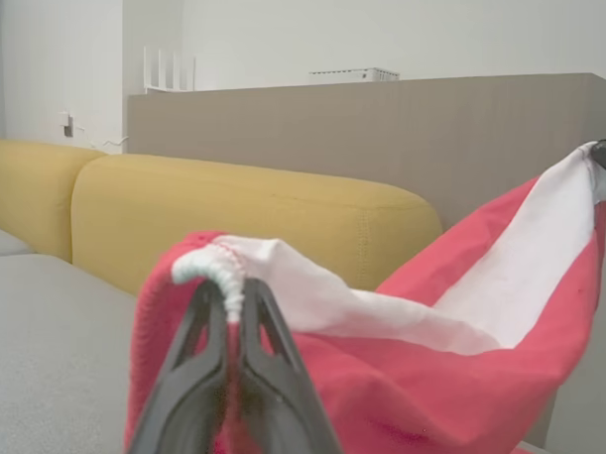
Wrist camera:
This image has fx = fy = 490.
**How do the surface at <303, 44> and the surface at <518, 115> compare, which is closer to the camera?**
Closer: the surface at <518, 115>

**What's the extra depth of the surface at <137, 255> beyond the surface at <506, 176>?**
By about 28.4 cm.

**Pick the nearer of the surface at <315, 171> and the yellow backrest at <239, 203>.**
That would be the yellow backrest at <239, 203>.

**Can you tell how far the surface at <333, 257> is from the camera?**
Around 83.1 cm.

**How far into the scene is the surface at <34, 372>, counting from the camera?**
Roughly 69.9 cm from the viewpoint.

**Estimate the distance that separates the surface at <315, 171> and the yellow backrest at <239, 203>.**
Looks like 29.9 cm.

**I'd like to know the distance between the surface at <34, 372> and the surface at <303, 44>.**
Approximately 125.9 cm.

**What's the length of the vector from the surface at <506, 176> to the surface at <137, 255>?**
About 86.4 cm.

